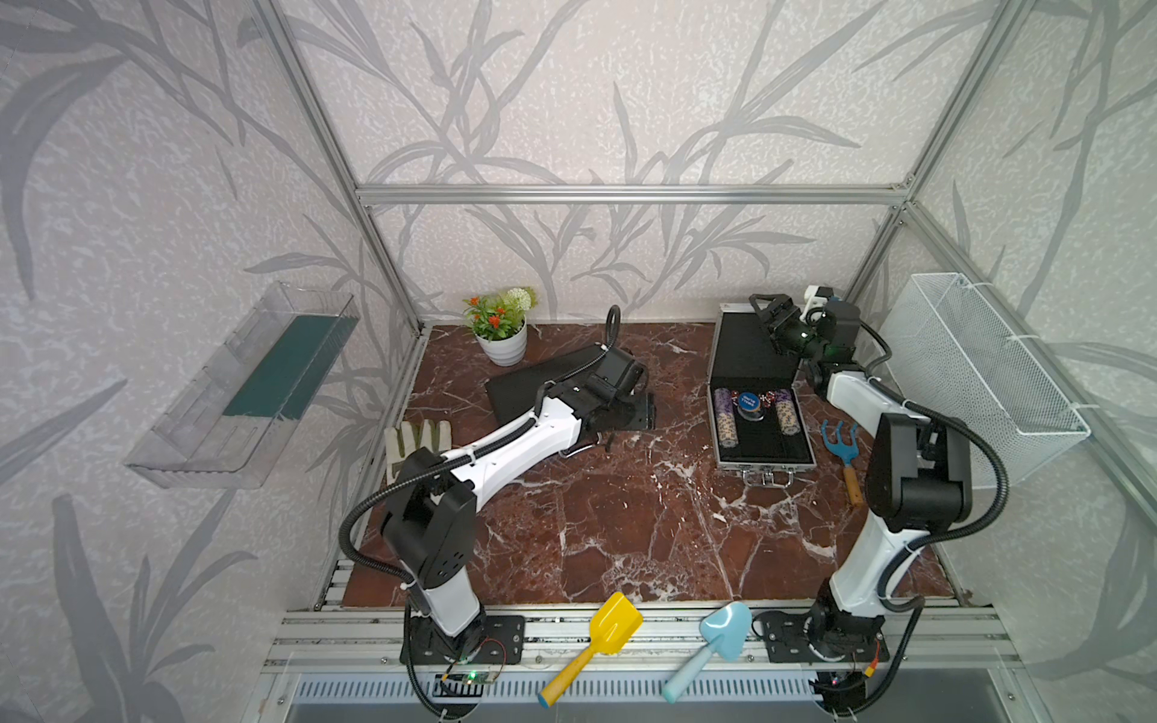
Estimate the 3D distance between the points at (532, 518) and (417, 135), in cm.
79.8
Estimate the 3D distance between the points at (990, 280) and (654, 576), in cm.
80.1
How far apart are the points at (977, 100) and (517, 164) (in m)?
0.87
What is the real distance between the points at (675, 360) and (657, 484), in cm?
34.9
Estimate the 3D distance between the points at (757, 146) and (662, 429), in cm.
63.1
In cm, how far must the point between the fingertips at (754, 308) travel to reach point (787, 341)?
12.2
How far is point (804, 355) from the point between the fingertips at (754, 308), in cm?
16.3
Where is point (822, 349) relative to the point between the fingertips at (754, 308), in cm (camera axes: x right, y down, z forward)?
6.1, 9.1, -17.1
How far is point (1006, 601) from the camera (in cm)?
76.1
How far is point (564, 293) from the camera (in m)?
1.20
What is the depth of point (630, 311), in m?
1.25
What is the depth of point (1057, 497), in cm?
67.3
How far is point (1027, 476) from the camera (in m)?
0.69
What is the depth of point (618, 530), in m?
0.87
